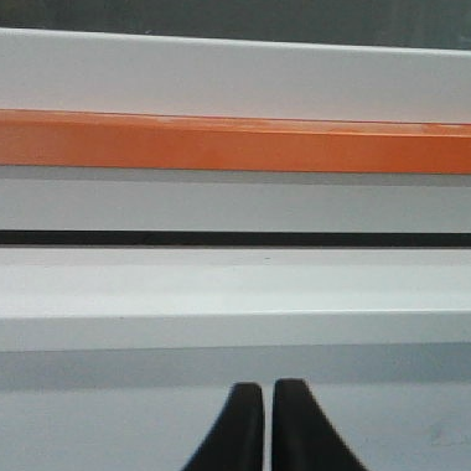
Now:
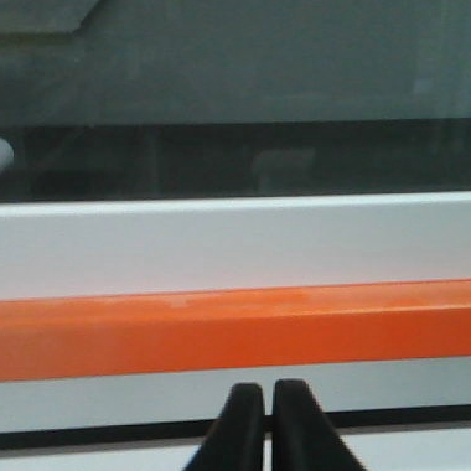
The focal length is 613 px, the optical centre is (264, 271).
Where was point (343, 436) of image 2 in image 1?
[301, 246]
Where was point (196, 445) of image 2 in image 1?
[182, 248]
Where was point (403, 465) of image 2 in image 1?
[347, 264]
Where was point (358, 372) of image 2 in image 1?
[315, 192]
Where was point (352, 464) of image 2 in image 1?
on the gripper
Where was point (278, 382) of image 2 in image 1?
on the gripper
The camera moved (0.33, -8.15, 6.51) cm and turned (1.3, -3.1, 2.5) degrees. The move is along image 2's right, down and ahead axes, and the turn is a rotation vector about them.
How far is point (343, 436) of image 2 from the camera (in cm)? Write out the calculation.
In image 1: (301, 246)
Lens distortion: small
With the camera's turn undone = (301, 246) rotated by (-1.3, 3.1, -2.5) degrees = (334, 258)
Disparity in y = 258 - 436 = -178 px
Pixels from centre = 258 - 271 = -13 px
Depth = (focal length * move down - pixels from centre * move ahead) / disparity = (613 * (-8.15) - (-13) * 6.51) / (-178) = (-4995.95 - (-84.63)) / (-178) = -4911.32 / (-178) = 27.6 cm
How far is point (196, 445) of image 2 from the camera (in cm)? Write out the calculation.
In image 1: (182, 248)
Lens distortion: small
With the camera's turn undone = (182, 248) rotated by (-1.3, 3.1, -2.5) degrees = (215, 265)
Disparity in y = 265 - 445 = -180 px
Pixels from centre = 265 - 271 = -6 px
Depth = (focal length * move down - pixels from centre * move ahead) / disparity = (613 * (-8.15) - (-6) * 6.51) / (-180) = (-4995.95 - (-39.06)) / (-180) = -4956.89 / (-180) = 27.5 cm
